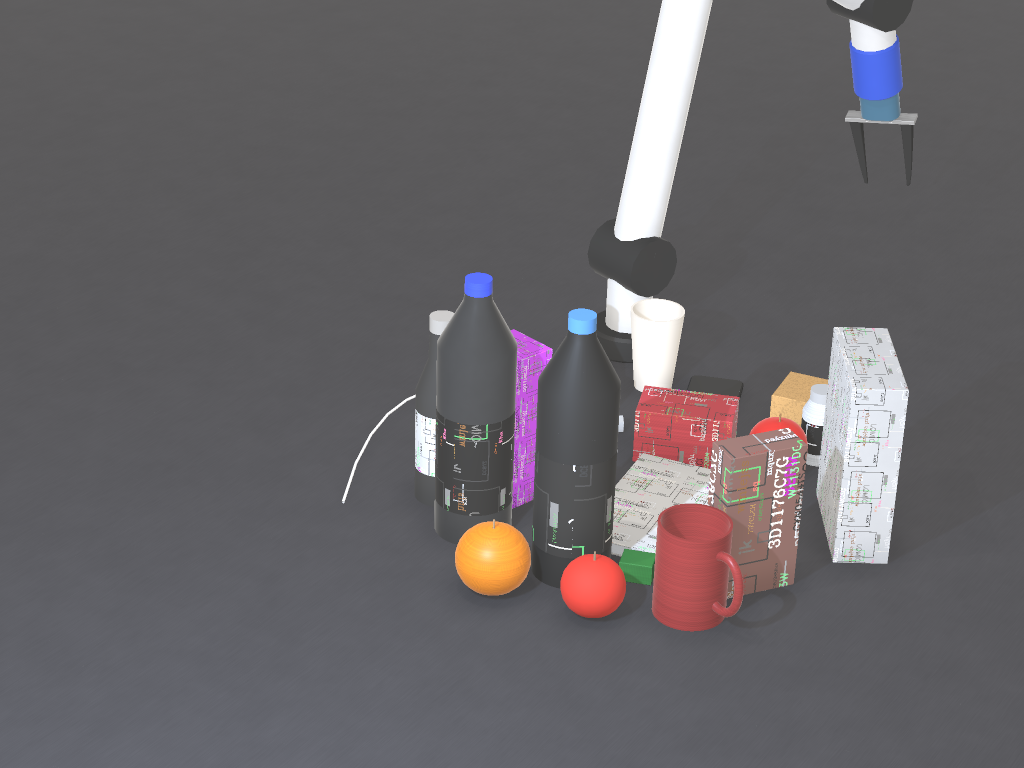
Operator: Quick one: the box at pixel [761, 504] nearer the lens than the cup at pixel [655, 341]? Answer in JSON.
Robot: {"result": true}
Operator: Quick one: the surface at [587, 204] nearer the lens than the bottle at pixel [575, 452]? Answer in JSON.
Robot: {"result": false}
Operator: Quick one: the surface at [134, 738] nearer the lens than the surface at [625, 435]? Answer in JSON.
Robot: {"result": true}
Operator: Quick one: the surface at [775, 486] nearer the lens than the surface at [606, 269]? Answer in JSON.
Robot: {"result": true}
